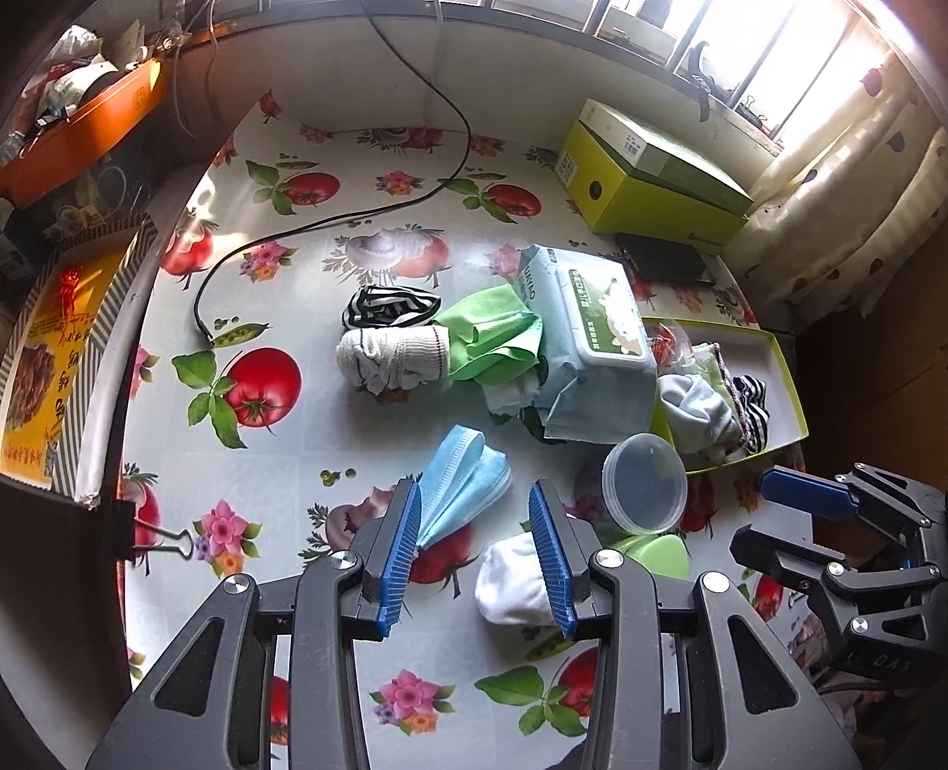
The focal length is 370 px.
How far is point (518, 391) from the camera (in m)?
0.265
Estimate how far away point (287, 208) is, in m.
0.326
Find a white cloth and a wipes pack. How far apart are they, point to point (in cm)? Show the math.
White cloth: at (377, 359), depth ≈ 23.5 cm
Wipes pack: at (597, 365), depth ≈ 24.3 cm
Gap in the image plane ≈ 15.0 cm
Depth gap = 24.3 - 23.5 = 0.8 cm
Straight-line distance = √(gap in the image plane² + depth gap²) = √(15.0² + 0.8²) = 15.0 cm
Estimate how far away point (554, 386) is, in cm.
25.8
